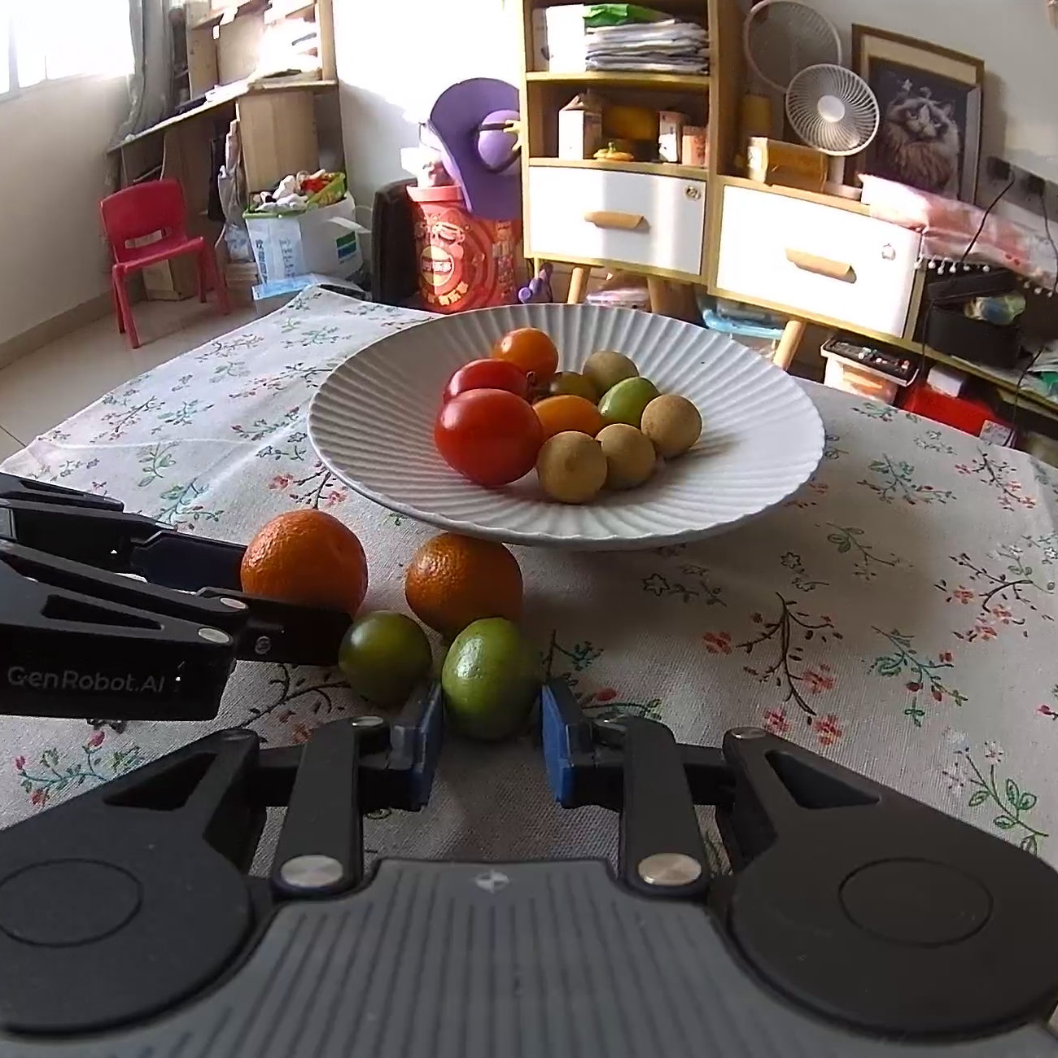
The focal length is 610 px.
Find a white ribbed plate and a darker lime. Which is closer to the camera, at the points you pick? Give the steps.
White ribbed plate: at (754, 472), depth ≈ 20.3 cm
Darker lime: at (383, 655), depth ≈ 16.3 cm
Comparison: 16.3 < 20.3
Closer: darker lime
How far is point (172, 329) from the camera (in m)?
1.603
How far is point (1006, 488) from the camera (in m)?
0.235
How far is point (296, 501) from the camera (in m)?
0.254
